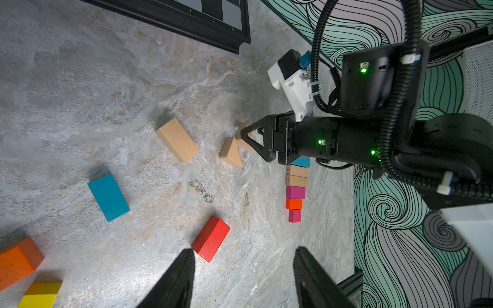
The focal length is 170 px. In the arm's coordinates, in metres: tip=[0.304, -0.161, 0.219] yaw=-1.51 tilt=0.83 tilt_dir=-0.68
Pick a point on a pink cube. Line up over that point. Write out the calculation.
Pink cube: pixel (294, 215)
Going straight down, the gripper lands at: (161, 205)
Gap right in the image: about 0.301 m
Gap up in the image: about -0.049 m
Image right, in the arm's axes = (cos(yaw), sin(yaw)) = (cos(-1.51), sin(-1.51)) = (0.061, -0.998)
Image up, in the arm's axes = (-sin(yaw), cos(yaw)) = (0.998, 0.061)
Move = gap right * image right + gap up * image up = 0.301 * (0.061, -0.998) + (-0.049) * (0.998, 0.061) = (-0.031, -0.303) m
Target = tip + move = (0.304, -0.161) + (-0.031, -0.303) = (0.273, -0.464) m
Distance to move = sqrt((-0.031)^2 + (-0.303)^2) = 0.305 m
Lined up before moving (within 0.02 m)? 0.305 >= 0.02, so no
